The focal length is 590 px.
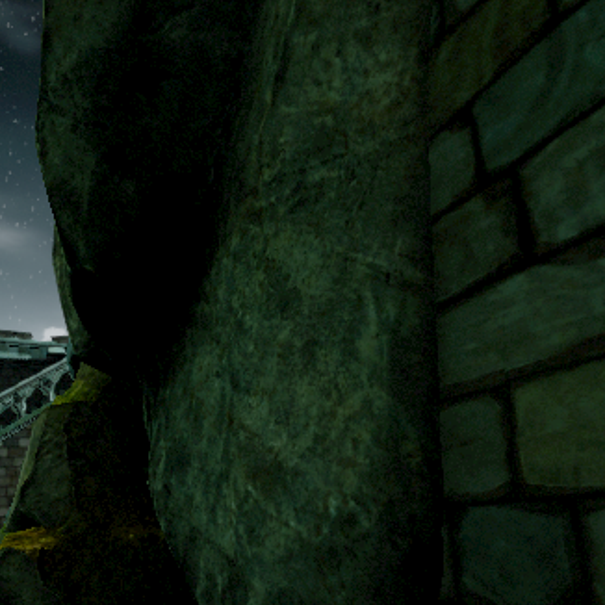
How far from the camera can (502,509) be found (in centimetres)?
220

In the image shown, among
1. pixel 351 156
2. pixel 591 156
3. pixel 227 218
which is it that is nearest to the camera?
pixel 591 156

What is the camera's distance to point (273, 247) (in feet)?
12.1

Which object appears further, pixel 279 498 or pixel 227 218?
pixel 227 218

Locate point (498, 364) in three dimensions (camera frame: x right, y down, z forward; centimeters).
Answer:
(80, 26, 234)

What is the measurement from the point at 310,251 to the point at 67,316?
11.5ft

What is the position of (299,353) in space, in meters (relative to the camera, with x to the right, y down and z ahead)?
(0.00, 0.29, 3.28)

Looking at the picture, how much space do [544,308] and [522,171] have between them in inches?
23.2

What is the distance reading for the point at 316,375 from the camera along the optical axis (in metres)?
3.13

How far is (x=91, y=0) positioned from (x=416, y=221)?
11.2ft

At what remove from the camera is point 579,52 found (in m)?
2.24

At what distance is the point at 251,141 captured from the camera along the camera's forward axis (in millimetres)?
3985

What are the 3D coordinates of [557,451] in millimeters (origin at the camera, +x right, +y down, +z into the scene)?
(922, 541, 2027)

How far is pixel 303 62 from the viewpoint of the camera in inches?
143

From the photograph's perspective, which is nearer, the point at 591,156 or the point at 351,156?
the point at 591,156

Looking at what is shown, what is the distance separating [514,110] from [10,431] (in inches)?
871

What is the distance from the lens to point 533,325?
2215 millimetres

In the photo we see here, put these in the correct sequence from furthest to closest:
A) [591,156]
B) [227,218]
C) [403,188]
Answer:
[227,218] > [403,188] > [591,156]

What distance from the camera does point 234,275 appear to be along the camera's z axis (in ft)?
13.1

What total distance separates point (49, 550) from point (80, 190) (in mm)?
3459

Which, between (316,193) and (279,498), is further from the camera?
(316,193)

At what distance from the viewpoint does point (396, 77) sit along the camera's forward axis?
3.18m

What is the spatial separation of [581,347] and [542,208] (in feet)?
1.91
